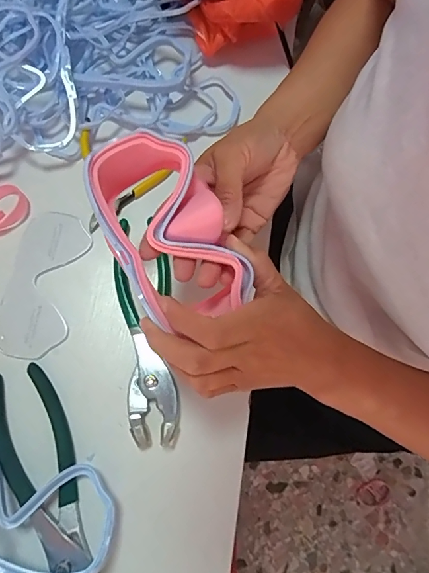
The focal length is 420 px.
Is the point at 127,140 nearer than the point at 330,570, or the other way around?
the point at 127,140

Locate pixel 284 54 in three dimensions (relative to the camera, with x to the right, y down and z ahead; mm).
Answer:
(80, -264, 459)

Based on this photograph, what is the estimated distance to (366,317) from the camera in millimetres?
380

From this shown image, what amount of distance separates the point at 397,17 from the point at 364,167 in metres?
0.088

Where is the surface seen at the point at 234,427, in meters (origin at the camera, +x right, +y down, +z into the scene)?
(0.017, 0.117, 0.365)

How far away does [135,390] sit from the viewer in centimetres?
36.1

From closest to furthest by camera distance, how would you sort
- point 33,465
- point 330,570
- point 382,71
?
point 382,71
point 33,465
point 330,570

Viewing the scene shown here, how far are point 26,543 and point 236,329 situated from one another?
24.4 cm

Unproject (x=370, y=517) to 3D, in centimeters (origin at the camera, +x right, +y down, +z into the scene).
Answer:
(37.4, 55.2, 108.3)

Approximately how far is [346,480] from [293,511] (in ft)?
0.492

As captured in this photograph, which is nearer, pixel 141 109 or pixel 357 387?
pixel 357 387

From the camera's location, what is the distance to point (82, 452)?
0.351 meters

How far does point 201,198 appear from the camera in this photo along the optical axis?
27.6 centimetres

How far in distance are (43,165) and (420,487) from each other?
45.04 inches

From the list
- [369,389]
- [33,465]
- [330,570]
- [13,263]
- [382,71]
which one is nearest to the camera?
[382,71]

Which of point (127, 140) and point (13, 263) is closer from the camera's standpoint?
point (127, 140)

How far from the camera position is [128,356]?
1.222 feet

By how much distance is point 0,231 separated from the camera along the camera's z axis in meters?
0.394

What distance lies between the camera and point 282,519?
3.537 feet

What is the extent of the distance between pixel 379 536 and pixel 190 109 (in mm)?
1089

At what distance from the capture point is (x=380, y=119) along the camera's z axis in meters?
0.254

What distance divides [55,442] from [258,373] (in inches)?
7.28

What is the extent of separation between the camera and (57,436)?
351 mm
